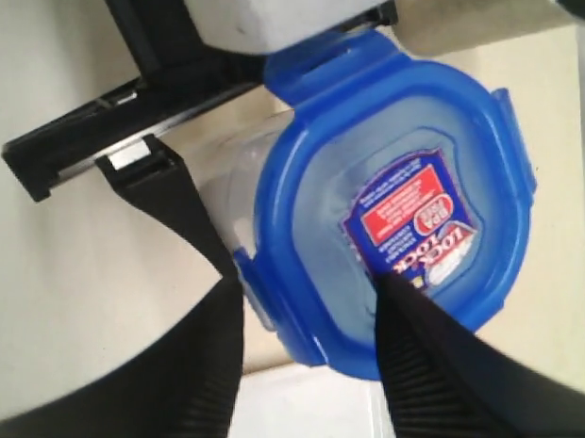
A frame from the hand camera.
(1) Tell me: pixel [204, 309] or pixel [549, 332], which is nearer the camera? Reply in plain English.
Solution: Pixel [204, 309], I think.
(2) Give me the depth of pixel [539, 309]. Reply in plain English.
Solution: It's roughly 38.7 centimeters from the lens.
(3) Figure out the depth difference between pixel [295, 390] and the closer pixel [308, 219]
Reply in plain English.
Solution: 19.2 centimeters farther.
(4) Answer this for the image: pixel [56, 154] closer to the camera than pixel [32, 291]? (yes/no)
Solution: yes
